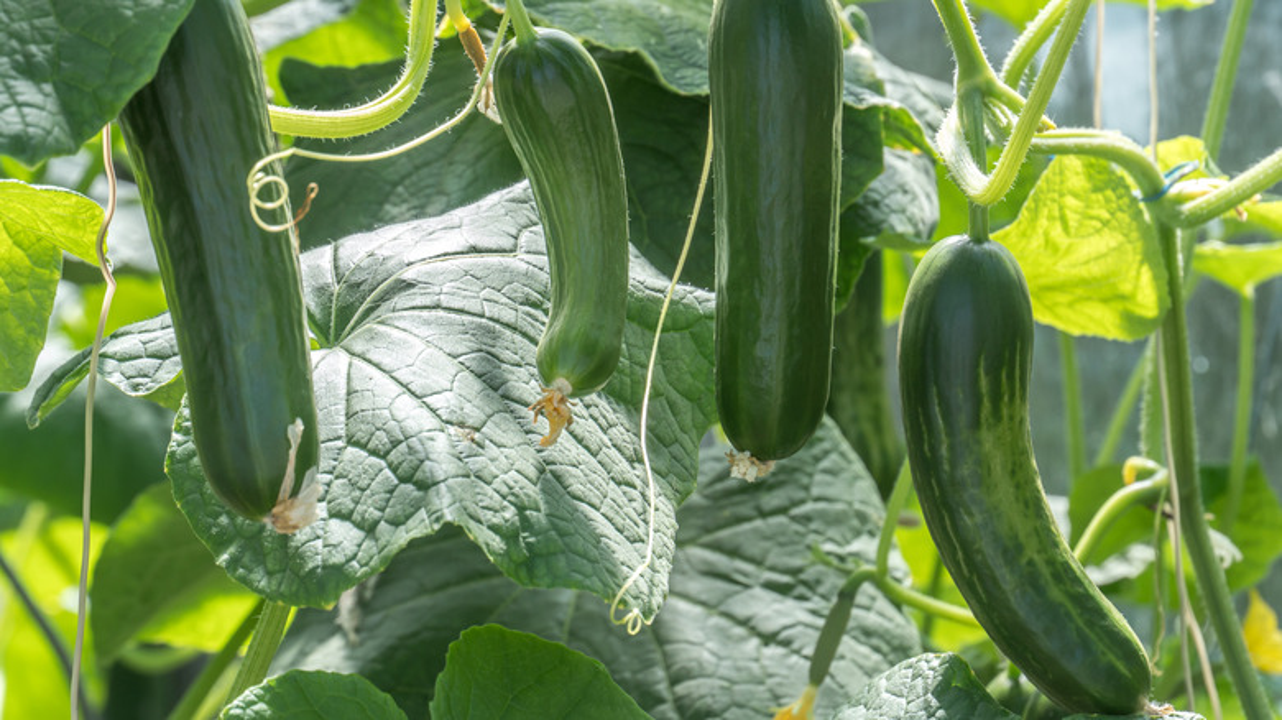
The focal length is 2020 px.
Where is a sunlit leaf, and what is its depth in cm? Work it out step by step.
Position in the image: (1088, 252)
Edge pixels: (1051, 163), (1128, 339)
Size in the image = √((1128 - 1051)² + (339 - 163)²) = 192 px
Physical size ≈ 7.1 cm
Depth = focal length · physical size / size in the image = 2020 · 7.1 / 192 = 74.7 cm
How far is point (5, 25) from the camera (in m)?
0.541
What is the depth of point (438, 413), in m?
0.629
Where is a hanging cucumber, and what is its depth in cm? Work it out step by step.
Position in the image: (1001, 480)
Edge pixels: (926, 253), (1077, 710)
Size in the image = √((1077 - 926)² + (710 - 253)²) = 481 px
Physical size ≈ 13.8 cm
Depth = focal length · physical size / size in the image = 2020 · 13.8 / 481 = 58.0 cm
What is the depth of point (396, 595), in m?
0.792
